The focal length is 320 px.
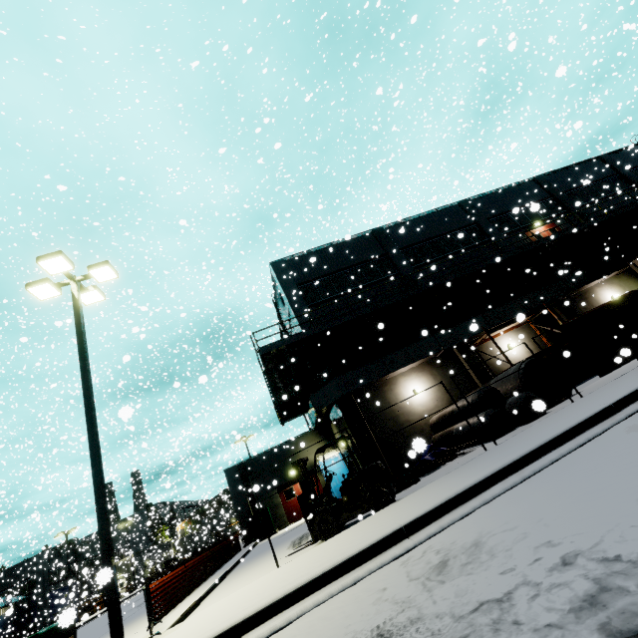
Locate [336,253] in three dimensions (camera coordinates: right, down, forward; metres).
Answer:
(1.25, -4.67, 22.81)

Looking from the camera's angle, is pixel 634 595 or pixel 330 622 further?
pixel 330 622

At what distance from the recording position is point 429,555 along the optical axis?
426 cm

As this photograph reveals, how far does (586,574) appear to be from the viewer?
2.37 m

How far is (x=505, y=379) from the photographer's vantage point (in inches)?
535

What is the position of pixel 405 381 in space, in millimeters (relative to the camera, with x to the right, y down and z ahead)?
(4984, 3601, 18438)

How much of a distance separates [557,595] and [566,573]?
0.98 ft

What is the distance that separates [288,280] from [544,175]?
24.9m

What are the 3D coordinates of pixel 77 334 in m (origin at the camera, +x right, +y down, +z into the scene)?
(-7.18, 0.46, 9.47)

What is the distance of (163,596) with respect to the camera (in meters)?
8.95

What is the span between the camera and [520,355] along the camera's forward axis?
19.5m

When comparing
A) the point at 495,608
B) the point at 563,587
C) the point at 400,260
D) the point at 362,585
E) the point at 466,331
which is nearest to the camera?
the point at 563,587

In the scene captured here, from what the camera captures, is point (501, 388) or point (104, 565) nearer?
point (104, 565)

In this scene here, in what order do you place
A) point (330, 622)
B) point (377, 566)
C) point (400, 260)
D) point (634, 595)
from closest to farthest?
1. point (634, 595)
2. point (330, 622)
3. point (377, 566)
4. point (400, 260)

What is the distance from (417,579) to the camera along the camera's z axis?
3729 millimetres

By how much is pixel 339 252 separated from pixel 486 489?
18962 mm

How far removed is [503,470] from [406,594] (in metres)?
3.33

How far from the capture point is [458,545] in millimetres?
4109

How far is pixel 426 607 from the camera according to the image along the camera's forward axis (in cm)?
303

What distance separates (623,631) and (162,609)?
11.0 metres

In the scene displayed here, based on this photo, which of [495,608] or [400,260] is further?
[400,260]

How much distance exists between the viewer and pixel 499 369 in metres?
19.0

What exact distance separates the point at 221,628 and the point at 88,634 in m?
24.3
